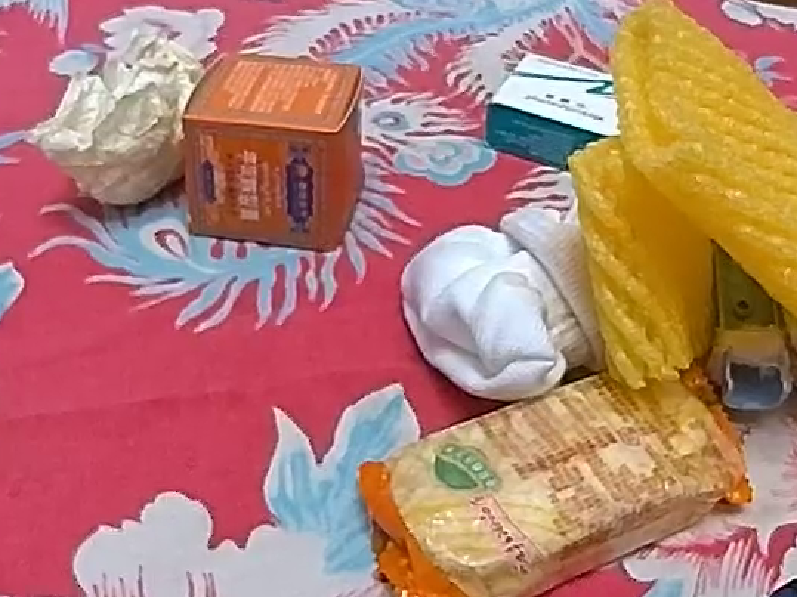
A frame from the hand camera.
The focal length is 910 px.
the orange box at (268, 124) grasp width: 0.053 metres
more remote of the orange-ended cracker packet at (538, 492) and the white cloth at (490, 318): the white cloth
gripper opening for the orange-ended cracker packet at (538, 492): 0.042 metres
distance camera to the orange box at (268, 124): 0.259 metres
